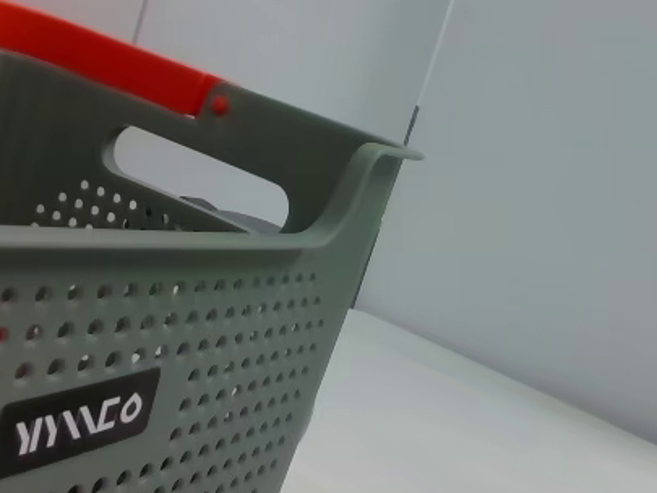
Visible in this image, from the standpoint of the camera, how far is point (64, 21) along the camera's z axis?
518 millimetres

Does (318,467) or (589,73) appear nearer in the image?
(318,467)

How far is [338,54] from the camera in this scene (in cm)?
80.1

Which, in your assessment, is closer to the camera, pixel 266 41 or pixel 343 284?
pixel 343 284

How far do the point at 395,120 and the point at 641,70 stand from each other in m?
0.225

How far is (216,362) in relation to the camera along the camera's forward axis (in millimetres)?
326

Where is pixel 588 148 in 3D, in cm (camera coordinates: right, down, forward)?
(23.3, -8.8, 87.5)

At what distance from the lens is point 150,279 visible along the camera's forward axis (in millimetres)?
278

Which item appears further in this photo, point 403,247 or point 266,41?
point 403,247

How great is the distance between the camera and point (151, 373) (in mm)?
297

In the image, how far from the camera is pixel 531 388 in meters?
0.887

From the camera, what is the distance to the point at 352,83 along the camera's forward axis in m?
0.833

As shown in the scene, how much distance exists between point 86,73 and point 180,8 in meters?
0.137

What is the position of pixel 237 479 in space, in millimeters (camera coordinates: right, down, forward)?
(-33, 87, 373)

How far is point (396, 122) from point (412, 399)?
11.49 inches

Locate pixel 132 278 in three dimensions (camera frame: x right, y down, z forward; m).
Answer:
(-0.053, 0.009, 0.272)

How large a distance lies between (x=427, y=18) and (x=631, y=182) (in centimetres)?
23.7

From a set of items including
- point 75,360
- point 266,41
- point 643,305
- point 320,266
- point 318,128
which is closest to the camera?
point 75,360

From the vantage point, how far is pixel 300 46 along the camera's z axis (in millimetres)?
754

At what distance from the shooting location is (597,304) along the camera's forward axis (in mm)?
876

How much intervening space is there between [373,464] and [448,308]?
1.176 ft

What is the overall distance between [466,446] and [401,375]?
5.14 inches

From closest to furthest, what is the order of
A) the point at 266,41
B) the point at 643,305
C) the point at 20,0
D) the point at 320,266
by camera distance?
1. the point at 320,266
2. the point at 20,0
3. the point at 266,41
4. the point at 643,305
